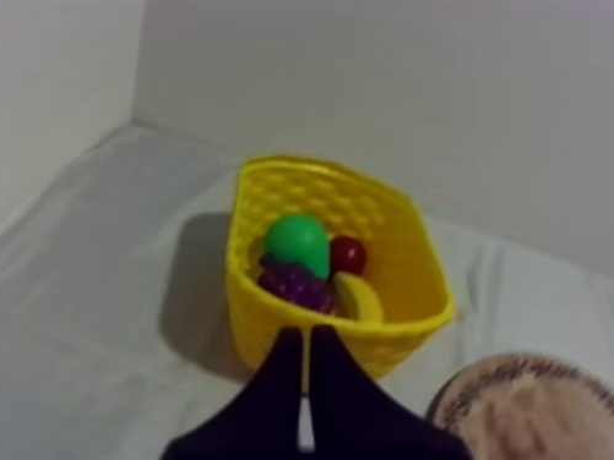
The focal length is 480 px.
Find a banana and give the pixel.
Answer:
359,300
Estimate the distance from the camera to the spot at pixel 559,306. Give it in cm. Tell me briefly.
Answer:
Roughly 58.5 cm.
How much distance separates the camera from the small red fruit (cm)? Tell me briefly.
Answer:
Looks like 51.1 cm.
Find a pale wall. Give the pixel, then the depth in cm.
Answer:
436,97, 62.3 cm
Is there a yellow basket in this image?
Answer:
yes
